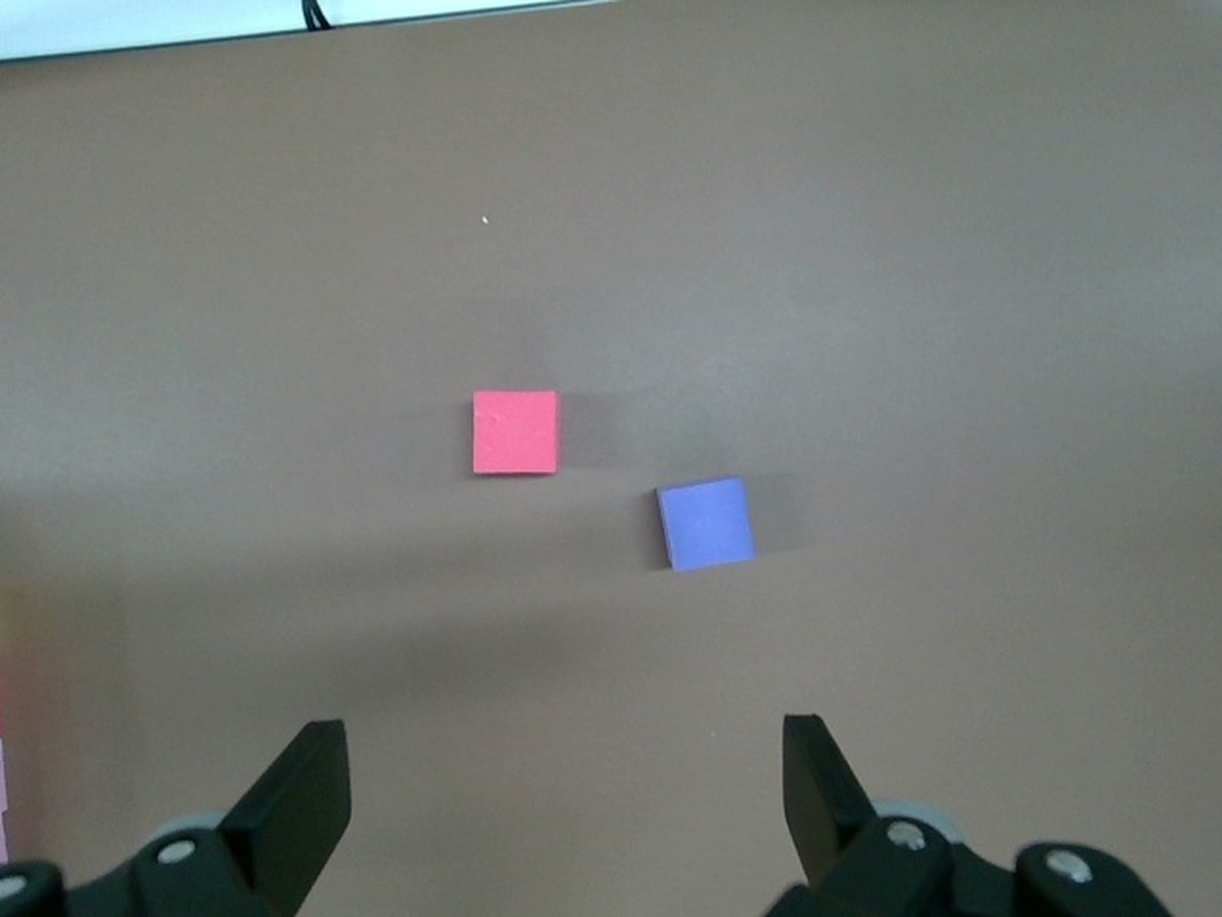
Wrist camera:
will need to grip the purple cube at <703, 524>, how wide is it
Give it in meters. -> 0.062 meters
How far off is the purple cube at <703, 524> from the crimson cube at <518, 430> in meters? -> 0.150 meters
